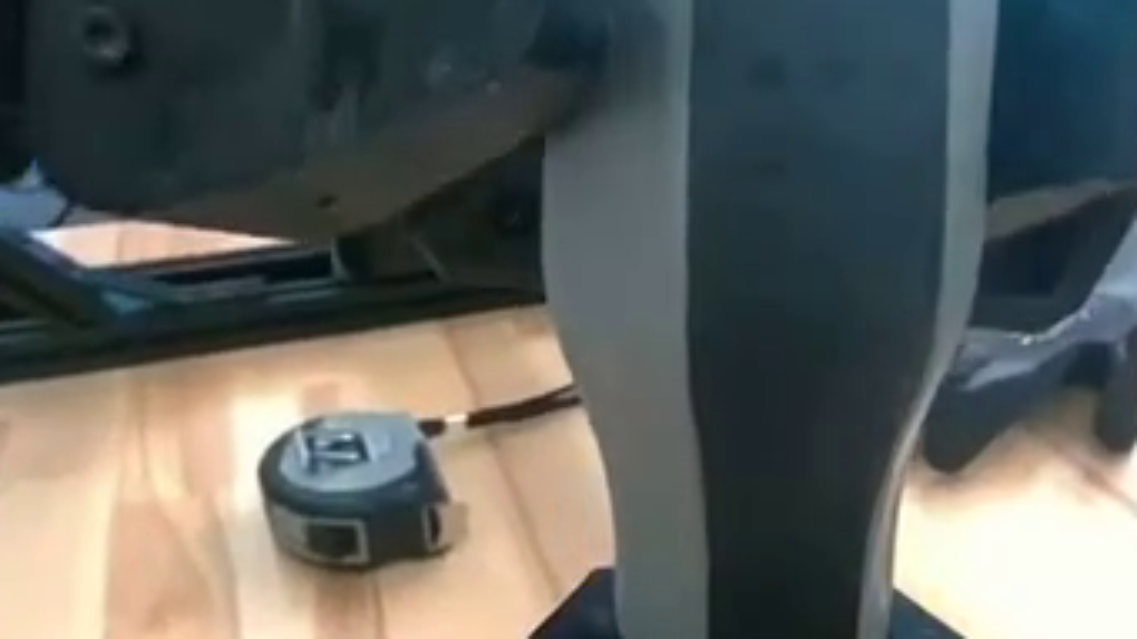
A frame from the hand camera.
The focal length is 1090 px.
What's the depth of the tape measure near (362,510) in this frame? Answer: 35.8 cm
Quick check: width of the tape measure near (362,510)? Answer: 5.8 cm
